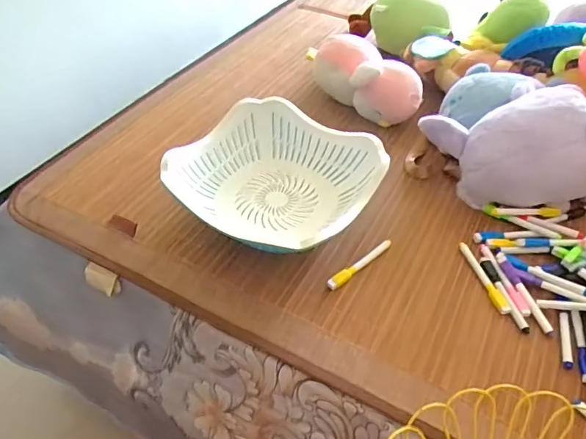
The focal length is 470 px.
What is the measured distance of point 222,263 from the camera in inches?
24.76

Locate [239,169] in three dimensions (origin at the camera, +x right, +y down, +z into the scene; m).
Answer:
(-0.082, -0.077, 0.728)

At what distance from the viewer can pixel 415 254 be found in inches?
25.28

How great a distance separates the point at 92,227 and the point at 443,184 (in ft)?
1.767

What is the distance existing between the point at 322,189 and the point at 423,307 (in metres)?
0.231

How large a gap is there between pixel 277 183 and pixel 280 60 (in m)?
0.427

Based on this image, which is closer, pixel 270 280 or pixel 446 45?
pixel 270 280

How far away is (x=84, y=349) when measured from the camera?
2.189 feet

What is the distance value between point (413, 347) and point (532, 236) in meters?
0.265

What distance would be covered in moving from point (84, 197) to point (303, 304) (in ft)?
1.247

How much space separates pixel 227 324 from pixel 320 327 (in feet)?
0.368

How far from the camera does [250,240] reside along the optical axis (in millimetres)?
570

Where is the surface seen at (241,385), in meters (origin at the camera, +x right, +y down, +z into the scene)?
(-0.062, 0.202, 0.574)

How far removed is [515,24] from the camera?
0.924 meters

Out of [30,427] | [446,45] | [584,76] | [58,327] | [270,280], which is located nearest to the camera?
[270,280]

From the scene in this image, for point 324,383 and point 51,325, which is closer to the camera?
point 324,383

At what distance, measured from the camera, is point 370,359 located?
532mm

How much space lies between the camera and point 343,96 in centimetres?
85.9

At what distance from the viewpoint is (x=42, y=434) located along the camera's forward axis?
51.83 inches

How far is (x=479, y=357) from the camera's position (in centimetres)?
54.0

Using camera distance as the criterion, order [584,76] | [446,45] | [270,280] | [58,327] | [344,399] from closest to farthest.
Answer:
[344,399] → [270,280] → [58,327] → [584,76] → [446,45]

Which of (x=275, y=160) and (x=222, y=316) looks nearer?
(x=222, y=316)

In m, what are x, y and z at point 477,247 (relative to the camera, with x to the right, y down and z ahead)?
(0.256, 0.038, 0.651)
